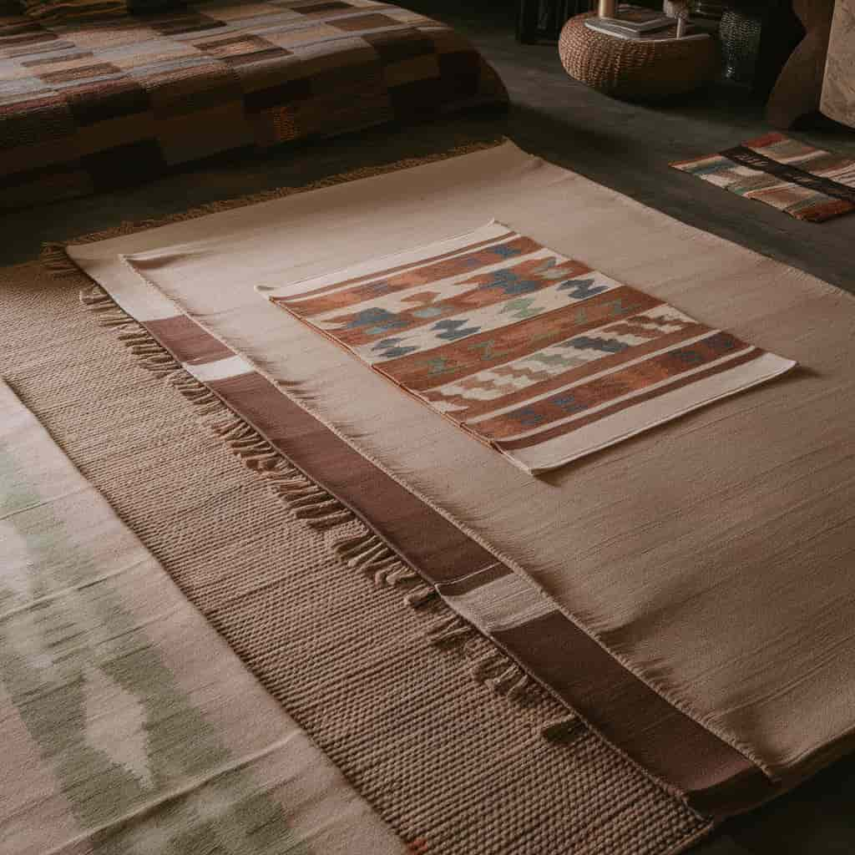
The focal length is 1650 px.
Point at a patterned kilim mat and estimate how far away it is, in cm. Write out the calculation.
Position in the image: (525, 342)
Edge pixels: (273, 290), (790, 367)
Size in pixels = sqrt((790 - 273)**2 + (367 - 290)**2) = 523 px
Actual size ~ 105.9 cm
Distance = focal length * actual size / size in pixels = 1650 * 105.9 / 523 = 334.1 cm
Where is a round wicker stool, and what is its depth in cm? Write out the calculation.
Position in the image: (635, 62)
Edge pixels: (559, 51), (717, 70)
Size in pixels = sqrt((717 - 559)**2 + (70 - 51)**2) = 159 px
Actual size ~ 46.6 cm
Distance = focal length * actual size / size in pixels = 1650 * 46.6 / 159 = 483.6 cm
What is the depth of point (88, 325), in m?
3.468
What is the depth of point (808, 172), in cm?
427.4
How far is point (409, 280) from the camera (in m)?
3.619
